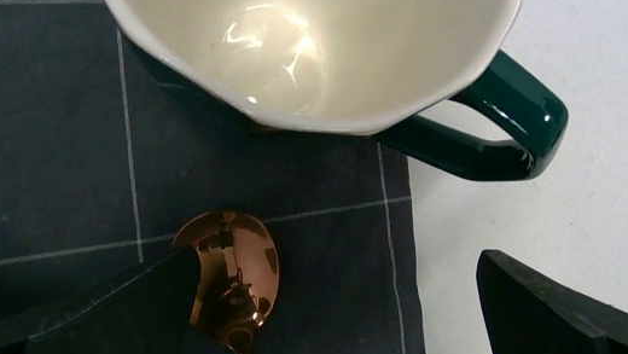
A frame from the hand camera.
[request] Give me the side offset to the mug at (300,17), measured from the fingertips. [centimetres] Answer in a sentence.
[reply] The lateral offset of the mug at (300,17) from the gripper fingertips is 1.6cm to the left.
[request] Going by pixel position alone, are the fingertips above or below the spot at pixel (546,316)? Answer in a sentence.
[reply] The fingertips appear above the spot at pixel (546,316) in the picture.
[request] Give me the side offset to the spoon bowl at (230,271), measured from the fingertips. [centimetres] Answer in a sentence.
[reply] The lateral offset of the spoon bowl at (230,271) from the gripper fingertips is 3.8cm to the left.
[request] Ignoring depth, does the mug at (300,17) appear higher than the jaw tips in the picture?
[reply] Yes.
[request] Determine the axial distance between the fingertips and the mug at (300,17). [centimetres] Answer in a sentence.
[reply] The remaining forward travel before the fingers are even with the mug at (300,17) is 8.5cm.
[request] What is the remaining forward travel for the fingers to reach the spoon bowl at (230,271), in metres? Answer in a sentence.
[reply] The gripper's remaining advance to be level with the spoon bowl at (230,271) is 0.005m.
